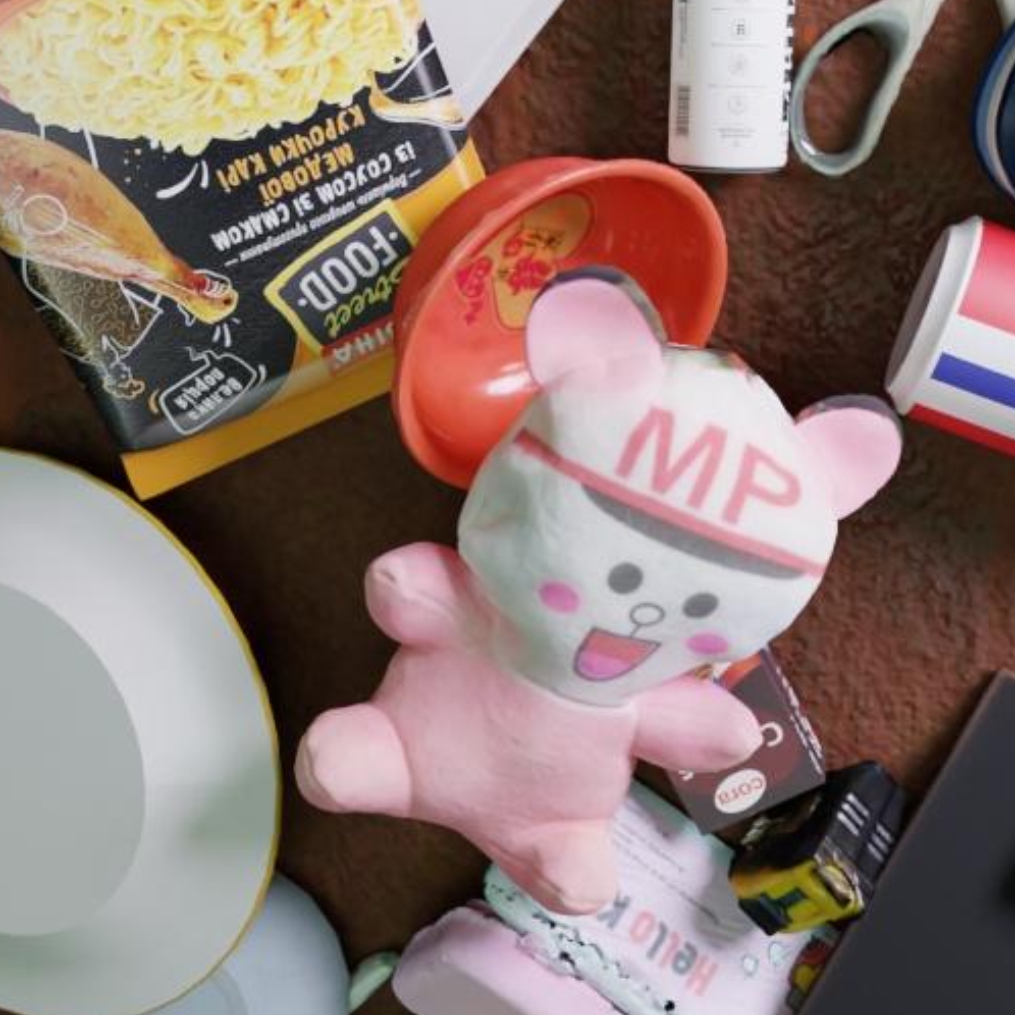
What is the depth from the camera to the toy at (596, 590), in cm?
62.9
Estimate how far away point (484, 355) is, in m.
0.61
